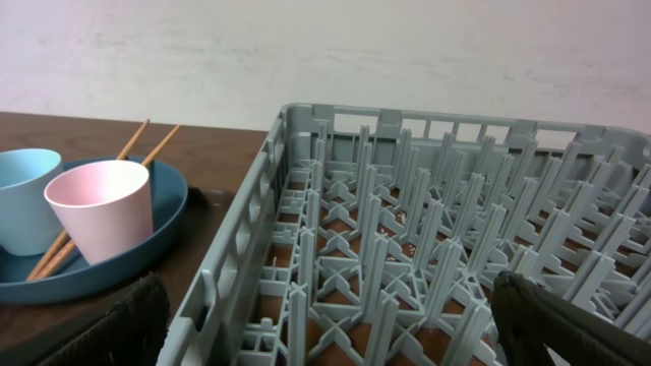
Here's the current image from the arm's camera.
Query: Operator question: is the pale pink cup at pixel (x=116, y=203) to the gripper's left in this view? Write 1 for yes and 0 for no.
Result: 1
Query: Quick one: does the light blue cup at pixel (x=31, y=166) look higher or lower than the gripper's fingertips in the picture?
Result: higher
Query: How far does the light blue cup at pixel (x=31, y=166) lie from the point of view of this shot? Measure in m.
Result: 0.314
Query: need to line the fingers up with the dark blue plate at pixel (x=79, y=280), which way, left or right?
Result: left
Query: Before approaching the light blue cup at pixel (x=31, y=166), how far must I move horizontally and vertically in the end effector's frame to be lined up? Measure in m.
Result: left 0.281 and down 0.046
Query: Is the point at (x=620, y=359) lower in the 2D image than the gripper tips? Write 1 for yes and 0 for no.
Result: 1
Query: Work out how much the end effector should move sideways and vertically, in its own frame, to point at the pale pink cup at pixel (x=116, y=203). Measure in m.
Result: left 0.165 and down 0.053
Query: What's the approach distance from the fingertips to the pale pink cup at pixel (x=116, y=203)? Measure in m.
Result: 0.157
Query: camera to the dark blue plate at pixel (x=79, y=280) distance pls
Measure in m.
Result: 0.250
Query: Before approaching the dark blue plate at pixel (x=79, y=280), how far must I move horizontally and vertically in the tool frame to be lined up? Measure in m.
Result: left 0.187 and down 0.102
